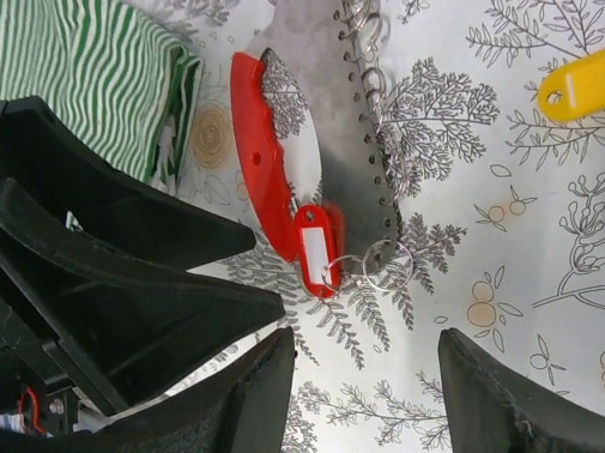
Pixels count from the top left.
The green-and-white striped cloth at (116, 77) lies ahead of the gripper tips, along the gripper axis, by 8.8in.
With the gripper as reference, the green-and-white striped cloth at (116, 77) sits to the left.
